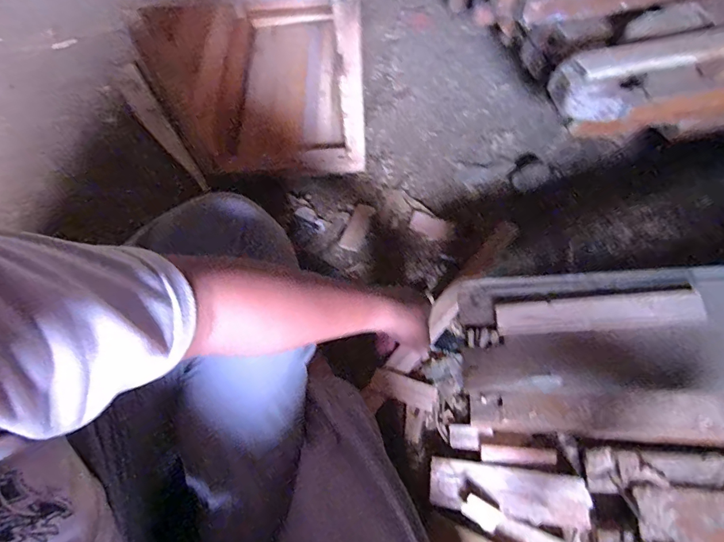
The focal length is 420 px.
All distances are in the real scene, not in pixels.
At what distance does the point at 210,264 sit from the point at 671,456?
58.8 cm

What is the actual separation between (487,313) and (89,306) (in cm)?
42.1

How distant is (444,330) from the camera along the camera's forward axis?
657mm

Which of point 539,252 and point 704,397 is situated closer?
point 704,397

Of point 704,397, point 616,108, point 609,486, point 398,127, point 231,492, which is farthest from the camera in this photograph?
point 398,127

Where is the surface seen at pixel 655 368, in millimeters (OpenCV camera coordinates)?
(331, 110, 475)

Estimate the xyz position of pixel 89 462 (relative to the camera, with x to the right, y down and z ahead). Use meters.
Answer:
(-0.233, 0.164, 0.360)

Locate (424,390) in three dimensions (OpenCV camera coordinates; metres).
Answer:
(0.091, 0.176, 0.618)

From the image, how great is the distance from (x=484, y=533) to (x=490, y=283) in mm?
308

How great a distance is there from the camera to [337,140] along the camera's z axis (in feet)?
2.828

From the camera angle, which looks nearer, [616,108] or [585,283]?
[585,283]

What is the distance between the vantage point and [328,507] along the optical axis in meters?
0.448

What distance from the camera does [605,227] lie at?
28.75 inches

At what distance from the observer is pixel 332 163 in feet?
2.543

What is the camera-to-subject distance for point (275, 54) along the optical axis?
97.7 cm

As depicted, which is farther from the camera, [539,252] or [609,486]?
[539,252]

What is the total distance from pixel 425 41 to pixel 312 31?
0.271m

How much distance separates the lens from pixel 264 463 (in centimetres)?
44.1

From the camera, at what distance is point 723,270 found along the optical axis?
1.544ft

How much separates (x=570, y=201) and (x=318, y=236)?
0.454m

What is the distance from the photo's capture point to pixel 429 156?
825 millimetres

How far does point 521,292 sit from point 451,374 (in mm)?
180

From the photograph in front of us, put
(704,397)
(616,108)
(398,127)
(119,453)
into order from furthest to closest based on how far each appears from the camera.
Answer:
(398,127) → (616,108) → (704,397) → (119,453)
